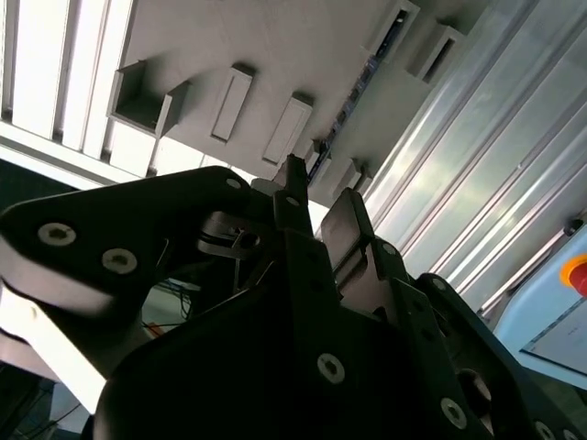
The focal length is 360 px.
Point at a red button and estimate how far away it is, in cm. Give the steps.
Pixel: (578, 277)
Endpoints: (577, 266), (577, 291)
Size in the image = 291 - 266 = 25 px
Physical size ≈ 2.1 cm
Distance from the camera = focal length * physical size / size in the image = 360 * 2.1 / 25 = 30.2 cm
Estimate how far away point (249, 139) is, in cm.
28.7
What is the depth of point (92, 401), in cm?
6.5
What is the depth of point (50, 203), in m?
0.076
